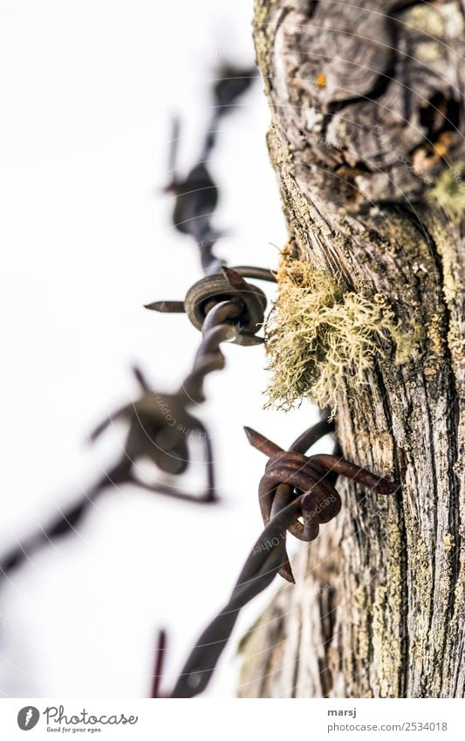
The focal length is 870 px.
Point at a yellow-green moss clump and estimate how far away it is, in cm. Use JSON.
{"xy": [324, 337], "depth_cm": 20.4}
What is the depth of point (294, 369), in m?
0.209
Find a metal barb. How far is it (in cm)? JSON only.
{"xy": [306, 483], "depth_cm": 20.7}
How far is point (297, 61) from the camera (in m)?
0.171
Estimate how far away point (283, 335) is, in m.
0.208
